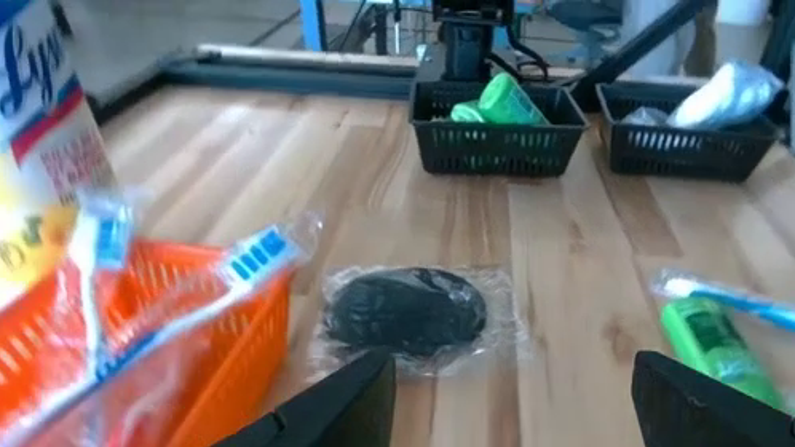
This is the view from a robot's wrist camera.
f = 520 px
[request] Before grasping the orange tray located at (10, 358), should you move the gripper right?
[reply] No.
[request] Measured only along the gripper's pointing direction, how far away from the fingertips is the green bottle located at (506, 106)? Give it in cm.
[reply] Something like 37.2cm.
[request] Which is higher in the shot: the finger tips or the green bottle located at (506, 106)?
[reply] In the shot, the green bottle located at (506, 106) appears higher than the finger tips.
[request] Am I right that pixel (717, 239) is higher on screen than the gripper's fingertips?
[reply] Yes.
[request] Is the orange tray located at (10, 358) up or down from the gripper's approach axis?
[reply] Go down.
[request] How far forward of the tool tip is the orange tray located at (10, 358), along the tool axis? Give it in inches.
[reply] About 4.0in, forward only.
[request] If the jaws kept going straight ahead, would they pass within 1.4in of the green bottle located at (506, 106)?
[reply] No.
